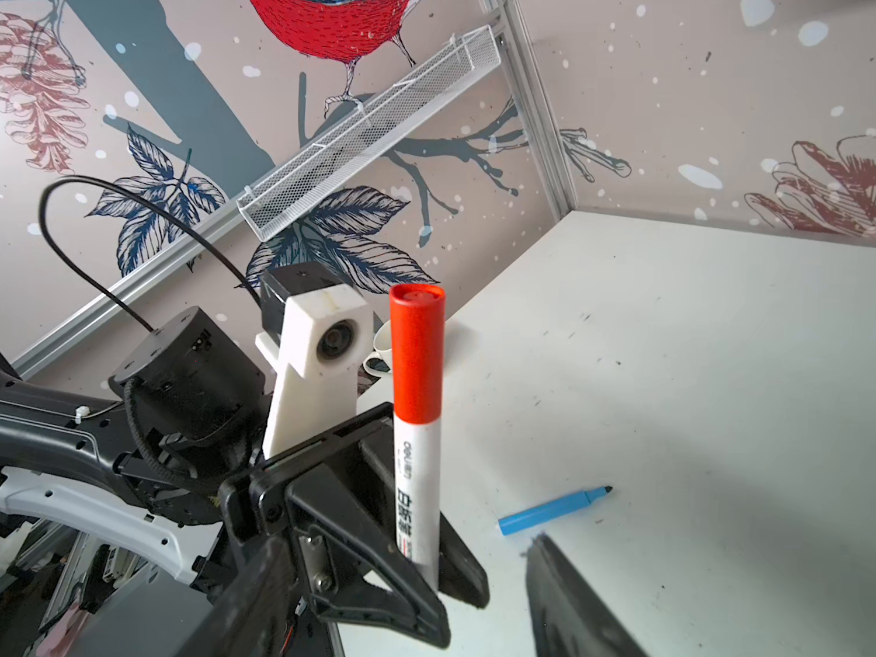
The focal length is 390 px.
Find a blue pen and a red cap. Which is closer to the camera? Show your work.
Blue pen: pixel (552, 509), depth: about 40.3 cm
Red cap: pixel (416, 355), depth: about 11.2 cm
Comparison: 11.2 < 40.3
Closer to the camera: red cap
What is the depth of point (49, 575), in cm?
100.9
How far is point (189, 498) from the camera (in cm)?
26.0
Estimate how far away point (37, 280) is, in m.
0.55
